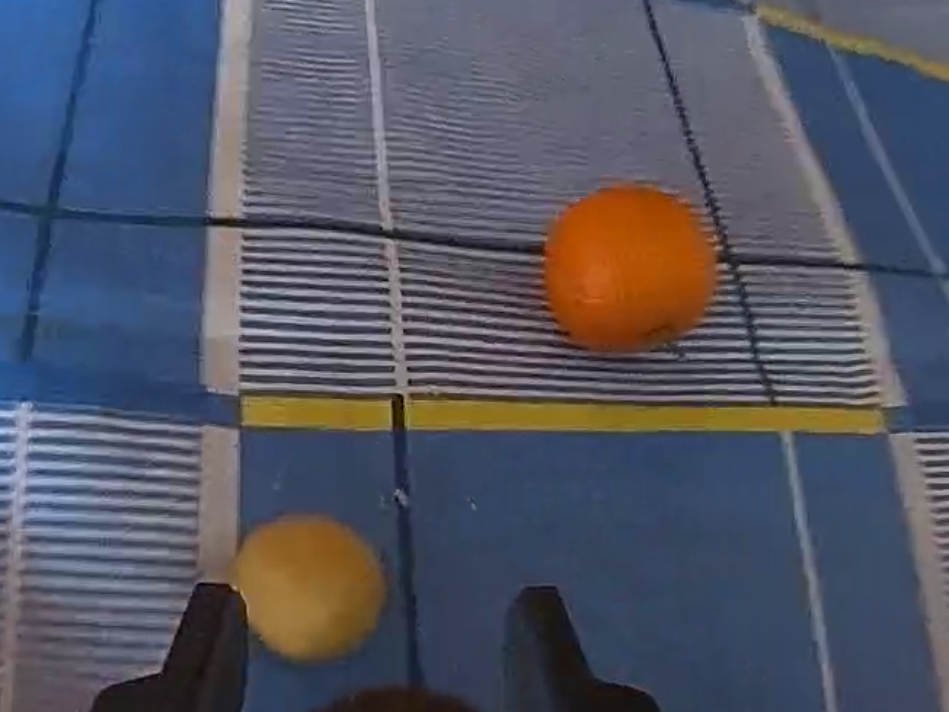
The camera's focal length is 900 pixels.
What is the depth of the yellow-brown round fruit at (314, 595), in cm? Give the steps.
True size ≈ 2.6 cm
Edges: (283, 517), (339, 654)
Size in pixels = √((339 - 283)² + (654 - 517)²) = 148 px
Distance = focal length × true size / size in pixels = 900 × 2.6 / 148 = 15.8 cm
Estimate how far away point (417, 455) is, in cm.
18.5
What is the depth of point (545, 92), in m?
0.241
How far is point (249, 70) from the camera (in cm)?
22.8
